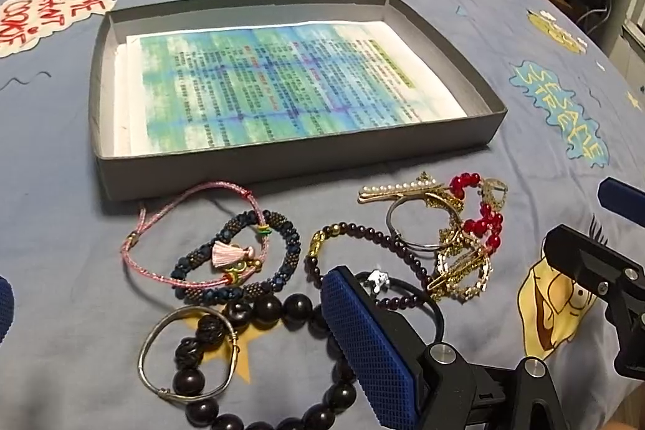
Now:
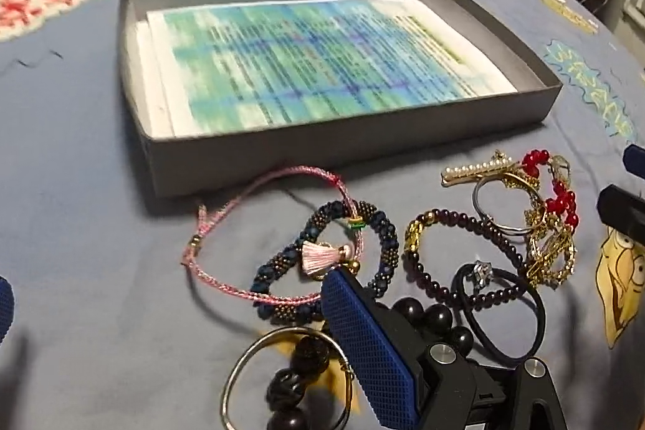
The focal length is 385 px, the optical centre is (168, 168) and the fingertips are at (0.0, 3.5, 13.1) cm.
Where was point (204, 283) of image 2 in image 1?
[133, 268]
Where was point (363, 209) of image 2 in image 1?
[273, 219]
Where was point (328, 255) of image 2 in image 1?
[234, 253]
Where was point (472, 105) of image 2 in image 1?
[403, 130]
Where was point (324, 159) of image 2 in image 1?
[247, 175]
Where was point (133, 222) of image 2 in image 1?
[89, 219]
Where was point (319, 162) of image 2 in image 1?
[240, 179]
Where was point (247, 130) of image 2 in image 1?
[183, 151]
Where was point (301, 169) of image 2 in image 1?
[220, 184]
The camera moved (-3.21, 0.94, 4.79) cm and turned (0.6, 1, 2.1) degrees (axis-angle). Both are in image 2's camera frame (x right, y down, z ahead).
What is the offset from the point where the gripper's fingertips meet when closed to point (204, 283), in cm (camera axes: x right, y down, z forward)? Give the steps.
Match in image 1: (133, 268)
Lens distortion: small
With the camera's turn undone = (133, 268) rotated by (-0.6, -1, -2.1) degrees = (130, 274)
Shift in x = 130 - 204 = -74 px
Pixels from centre = 130 - 168 = -38 px
Depth = (focal length · move right - pixels from centre · move ahead) / shift = (385 · (-3.21) - (-38) · 4.79) / (-74) = (-1235.85 - (-182.02)) / (-74) = -1053.83 / (-74) = 14.2 cm
Right of the camera = (x - centre x) · depth / focal length = (204 - 168) · 14.2 / 385 = 1.3 cm
Down from the camera = (y - centre y) · depth / focal length = (283 - 168) · 14.2 / 385 = 4.2 cm
From the fingertips = (right, down, depth) - fingertips = (1.3, 4.2, 14.2) - (0.0, 3.5, 13.1) = (1.3, 0.7, 1.1) cm
Would closing now pinch that exact spot? maybe
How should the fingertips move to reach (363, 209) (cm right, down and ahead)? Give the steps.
Match in image 1: (273, 219)
Lens distortion: too large to triangulate
Depth ≈ 15.6 cm
Right of the camera ≈ 8.7 cm
Down from the camera ≈ 1.8 cm
From the fingertips = (right, down, depth) - fingertips = (8.7, 1.8, 15.6) - (0.0, 3.5, 13.1) = (8.7, -1.7, 2.5) cm
Would closing now pinch that exact spot? no
